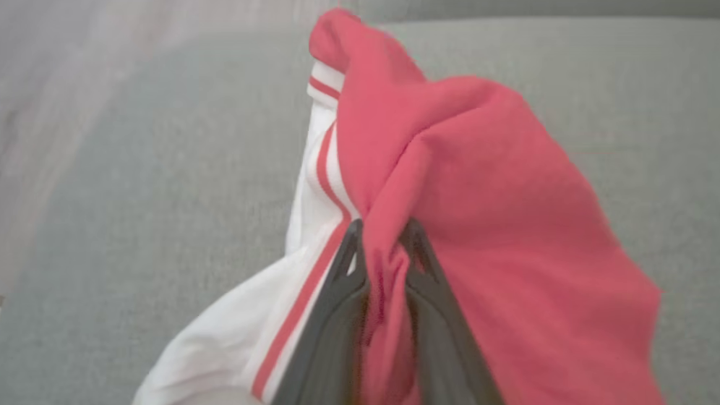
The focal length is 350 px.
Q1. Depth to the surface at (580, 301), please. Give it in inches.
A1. Approximately 4.5 inches.

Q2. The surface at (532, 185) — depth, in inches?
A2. Approximately 4.5 inches.

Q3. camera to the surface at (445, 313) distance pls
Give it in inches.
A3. Approximately 2.7 inches.

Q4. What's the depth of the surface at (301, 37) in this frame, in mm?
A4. Approximately 271 millimetres.

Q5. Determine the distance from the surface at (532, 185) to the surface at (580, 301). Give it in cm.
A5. Approximately 4.3 centimetres.

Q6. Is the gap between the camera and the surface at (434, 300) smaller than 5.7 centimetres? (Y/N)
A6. N.

